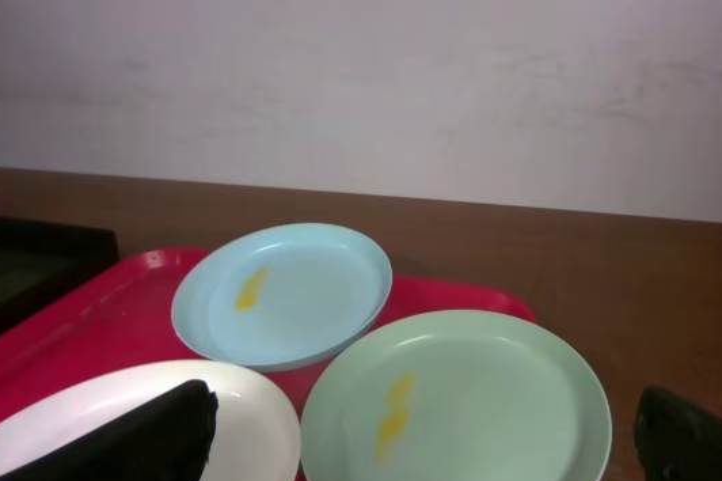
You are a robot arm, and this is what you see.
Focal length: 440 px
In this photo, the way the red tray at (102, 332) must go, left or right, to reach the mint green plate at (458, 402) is right.
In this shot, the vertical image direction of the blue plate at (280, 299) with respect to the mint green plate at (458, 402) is up.
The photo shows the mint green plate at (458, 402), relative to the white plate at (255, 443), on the right.
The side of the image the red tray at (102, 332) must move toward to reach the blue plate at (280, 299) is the right.
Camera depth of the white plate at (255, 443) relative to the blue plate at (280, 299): closer.
